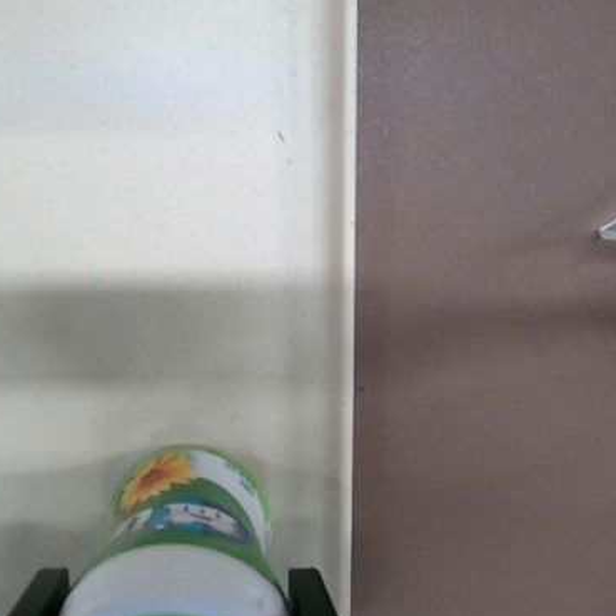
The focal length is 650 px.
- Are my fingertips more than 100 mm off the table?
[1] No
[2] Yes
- [1]
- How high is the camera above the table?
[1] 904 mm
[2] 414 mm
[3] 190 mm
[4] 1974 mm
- [3]
